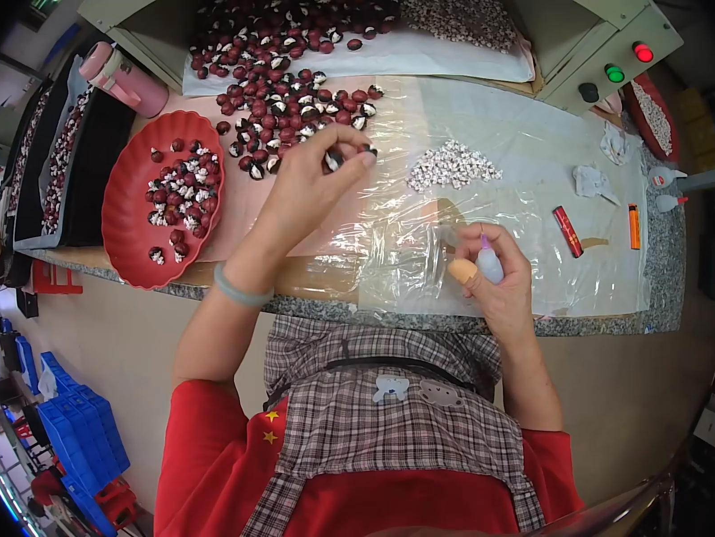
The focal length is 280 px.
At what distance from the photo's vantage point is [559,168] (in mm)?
303

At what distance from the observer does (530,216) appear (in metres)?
0.305

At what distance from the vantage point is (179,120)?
0.962 ft

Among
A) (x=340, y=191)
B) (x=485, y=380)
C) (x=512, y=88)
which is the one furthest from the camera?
(x=485, y=380)

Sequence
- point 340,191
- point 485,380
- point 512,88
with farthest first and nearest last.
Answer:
point 485,380 > point 512,88 > point 340,191

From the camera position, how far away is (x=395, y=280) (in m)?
0.317

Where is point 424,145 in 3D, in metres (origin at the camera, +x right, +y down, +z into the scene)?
(0.082, -0.151, 0.308)

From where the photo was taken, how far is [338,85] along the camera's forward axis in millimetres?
317

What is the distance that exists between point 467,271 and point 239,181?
29.1 cm

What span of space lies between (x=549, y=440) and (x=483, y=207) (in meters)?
0.319

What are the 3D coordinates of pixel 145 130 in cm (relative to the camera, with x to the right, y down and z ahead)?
(-32.6, -21.1, 28.7)

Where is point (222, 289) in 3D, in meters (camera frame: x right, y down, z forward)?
(-0.130, 0.020, 0.242)

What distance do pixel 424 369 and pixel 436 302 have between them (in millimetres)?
110

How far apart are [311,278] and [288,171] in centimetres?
14.3

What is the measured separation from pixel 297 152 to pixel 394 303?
0.198 m

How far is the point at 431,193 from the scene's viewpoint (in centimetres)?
30.9

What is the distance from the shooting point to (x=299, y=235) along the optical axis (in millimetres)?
234

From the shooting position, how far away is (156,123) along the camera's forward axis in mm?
289

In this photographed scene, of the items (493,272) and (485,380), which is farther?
(485,380)

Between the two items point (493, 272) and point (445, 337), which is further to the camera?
point (445, 337)

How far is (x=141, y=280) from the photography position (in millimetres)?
310

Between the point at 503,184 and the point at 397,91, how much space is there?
0.187m
